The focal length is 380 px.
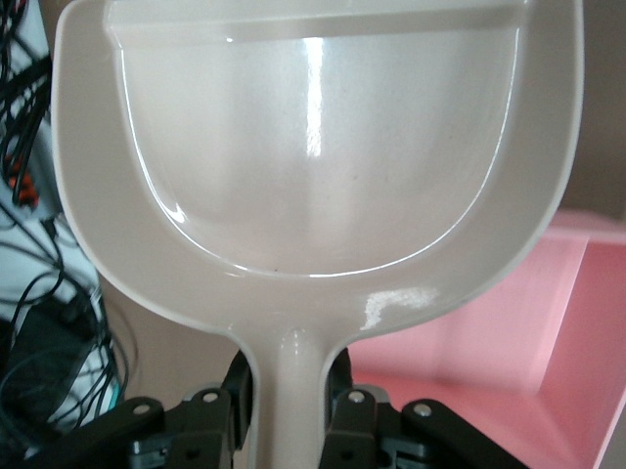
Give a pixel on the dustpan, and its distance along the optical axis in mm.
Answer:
(313, 166), 190 mm

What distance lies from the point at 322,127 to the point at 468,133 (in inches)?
2.83

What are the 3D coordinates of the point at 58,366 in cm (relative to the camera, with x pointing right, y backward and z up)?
(-33.6, -48.9, -16.7)

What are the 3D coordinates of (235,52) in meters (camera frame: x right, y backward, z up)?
(-0.040, -0.186, 0.092)

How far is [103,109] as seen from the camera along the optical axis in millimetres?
181

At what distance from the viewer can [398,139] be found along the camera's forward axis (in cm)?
18.7

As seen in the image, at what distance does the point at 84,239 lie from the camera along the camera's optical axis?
144mm

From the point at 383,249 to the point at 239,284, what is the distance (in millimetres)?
73

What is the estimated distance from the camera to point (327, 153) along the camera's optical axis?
0.619 ft

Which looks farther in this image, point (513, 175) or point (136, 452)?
point (513, 175)

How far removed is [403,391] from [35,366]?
46.1 cm

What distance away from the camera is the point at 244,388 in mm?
130

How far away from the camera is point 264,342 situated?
14.6cm

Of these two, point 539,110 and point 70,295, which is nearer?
point 539,110

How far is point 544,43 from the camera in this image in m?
0.170

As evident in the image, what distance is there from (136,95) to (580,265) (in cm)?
41.2

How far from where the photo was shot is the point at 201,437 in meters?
0.091

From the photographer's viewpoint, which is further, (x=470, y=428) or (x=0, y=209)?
(x=0, y=209)
